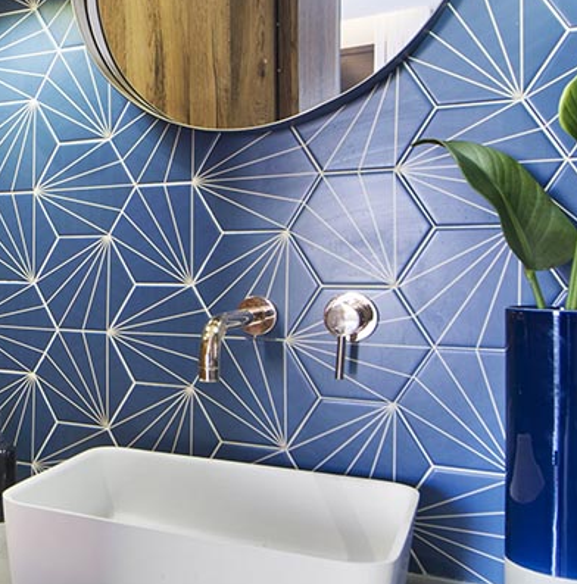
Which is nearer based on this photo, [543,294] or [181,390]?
[543,294]

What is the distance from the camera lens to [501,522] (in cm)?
96

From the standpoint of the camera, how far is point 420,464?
1.01m

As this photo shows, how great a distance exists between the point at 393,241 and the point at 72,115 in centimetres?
61

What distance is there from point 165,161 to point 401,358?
0.50 metres

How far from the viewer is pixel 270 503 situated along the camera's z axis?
106 cm

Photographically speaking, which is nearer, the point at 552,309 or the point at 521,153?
the point at 552,309

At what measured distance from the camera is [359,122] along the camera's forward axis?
1052 millimetres

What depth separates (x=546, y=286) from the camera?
947 millimetres

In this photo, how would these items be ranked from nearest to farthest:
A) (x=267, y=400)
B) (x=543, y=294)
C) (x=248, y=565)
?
1. (x=248, y=565)
2. (x=543, y=294)
3. (x=267, y=400)

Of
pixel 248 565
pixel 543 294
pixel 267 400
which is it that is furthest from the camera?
pixel 267 400

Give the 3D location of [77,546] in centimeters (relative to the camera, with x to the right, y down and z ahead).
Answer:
(-24, 29, 82)

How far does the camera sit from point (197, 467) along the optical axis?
110cm

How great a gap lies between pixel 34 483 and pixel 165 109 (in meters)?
0.61

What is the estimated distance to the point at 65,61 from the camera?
1238 millimetres

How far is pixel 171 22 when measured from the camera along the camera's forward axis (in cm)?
118

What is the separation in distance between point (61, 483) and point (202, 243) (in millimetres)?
419

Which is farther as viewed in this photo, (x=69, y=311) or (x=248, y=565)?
(x=69, y=311)

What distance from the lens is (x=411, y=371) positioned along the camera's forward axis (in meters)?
1.02

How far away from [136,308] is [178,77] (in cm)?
39

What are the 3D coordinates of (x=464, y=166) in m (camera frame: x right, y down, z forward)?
(0.20, -0.14, 0.83)

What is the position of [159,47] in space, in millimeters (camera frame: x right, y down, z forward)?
(-213, -403, 1183)

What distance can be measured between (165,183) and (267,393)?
0.38 meters
